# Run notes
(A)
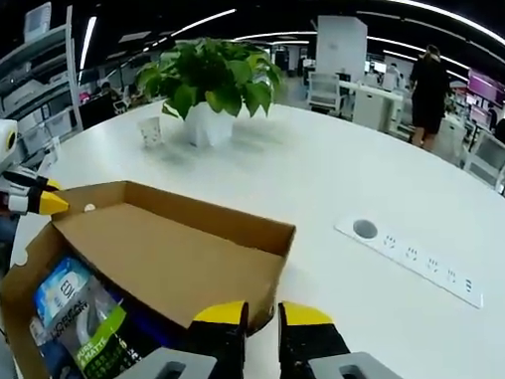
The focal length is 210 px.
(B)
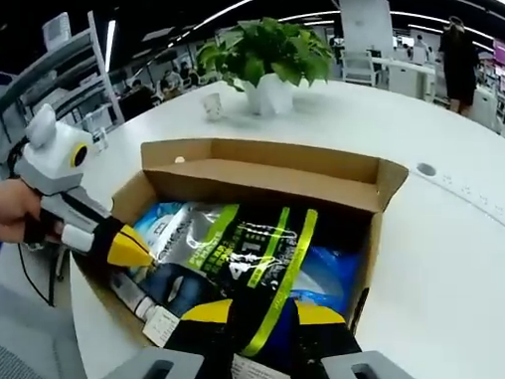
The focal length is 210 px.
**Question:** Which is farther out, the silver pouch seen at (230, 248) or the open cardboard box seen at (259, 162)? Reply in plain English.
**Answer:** It would be the open cardboard box.

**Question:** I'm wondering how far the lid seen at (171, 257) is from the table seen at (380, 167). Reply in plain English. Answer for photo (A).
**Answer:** They're about 49.3cm apart.

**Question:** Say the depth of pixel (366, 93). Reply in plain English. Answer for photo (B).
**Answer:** 70.2cm.

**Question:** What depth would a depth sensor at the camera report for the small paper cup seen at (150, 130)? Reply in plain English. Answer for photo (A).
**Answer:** The depth is 56.8cm.

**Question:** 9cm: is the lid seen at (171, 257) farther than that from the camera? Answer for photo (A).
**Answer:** yep

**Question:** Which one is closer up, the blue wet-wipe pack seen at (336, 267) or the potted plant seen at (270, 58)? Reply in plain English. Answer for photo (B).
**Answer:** The blue wet-wipe pack is the nearer one.

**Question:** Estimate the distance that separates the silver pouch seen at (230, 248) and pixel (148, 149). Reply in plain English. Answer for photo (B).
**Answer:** About 20.5cm.

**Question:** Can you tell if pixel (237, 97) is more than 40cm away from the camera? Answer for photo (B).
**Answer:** yep

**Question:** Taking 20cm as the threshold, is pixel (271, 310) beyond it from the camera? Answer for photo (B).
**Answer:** nope

